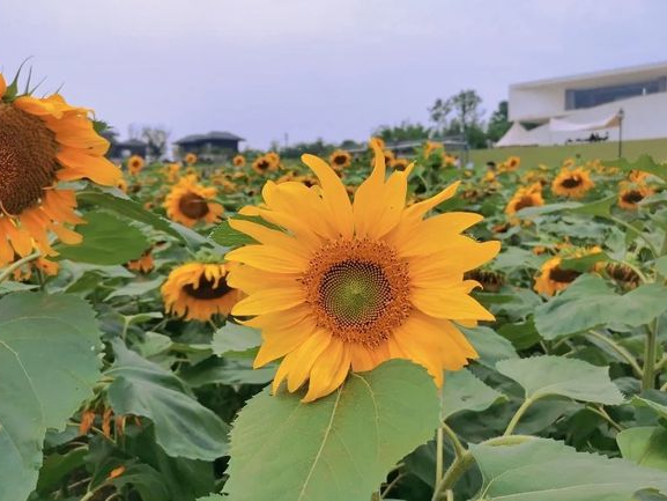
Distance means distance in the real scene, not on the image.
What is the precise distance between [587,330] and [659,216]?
50 centimetres

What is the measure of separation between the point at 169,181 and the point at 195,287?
22.5ft

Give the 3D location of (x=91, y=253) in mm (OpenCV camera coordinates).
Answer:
(-463, 7, 1412)

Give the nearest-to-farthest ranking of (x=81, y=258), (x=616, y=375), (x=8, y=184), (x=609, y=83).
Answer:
(x=8, y=184) < (x=81, y=258) < (x=616, y=375) < (x=609, y=83)

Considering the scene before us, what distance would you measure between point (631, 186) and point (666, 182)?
242 cm

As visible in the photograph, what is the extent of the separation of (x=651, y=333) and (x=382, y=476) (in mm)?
1262

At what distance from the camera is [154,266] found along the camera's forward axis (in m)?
3.27

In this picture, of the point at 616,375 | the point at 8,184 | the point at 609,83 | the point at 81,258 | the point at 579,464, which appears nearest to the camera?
the point at 579,464

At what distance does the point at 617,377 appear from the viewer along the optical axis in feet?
6.48

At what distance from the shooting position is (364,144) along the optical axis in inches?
373

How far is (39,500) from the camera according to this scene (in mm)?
1507

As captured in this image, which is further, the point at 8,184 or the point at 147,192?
the point at 147,192

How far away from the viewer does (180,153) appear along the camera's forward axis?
35.9 m

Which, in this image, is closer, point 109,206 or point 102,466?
point 109,206

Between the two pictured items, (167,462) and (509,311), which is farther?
(509,311)

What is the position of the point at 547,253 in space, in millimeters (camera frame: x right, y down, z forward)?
(874, 14, 3043)

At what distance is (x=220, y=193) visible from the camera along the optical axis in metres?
6.65

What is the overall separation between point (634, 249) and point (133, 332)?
173 centimetres

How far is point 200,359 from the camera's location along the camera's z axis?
1776 millimetres

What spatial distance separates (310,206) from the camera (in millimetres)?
865

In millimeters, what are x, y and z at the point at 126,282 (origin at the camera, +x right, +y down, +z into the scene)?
(-833, 130, 2968)

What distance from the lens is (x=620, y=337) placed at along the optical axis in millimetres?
2204

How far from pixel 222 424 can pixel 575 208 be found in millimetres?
1270
